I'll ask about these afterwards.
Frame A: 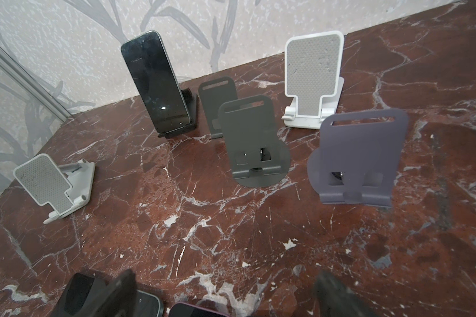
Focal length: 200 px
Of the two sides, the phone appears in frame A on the left.
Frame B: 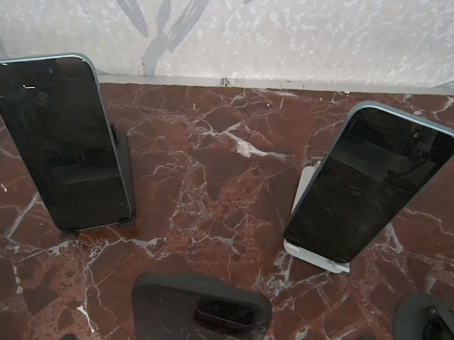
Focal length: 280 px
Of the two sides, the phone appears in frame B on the right.
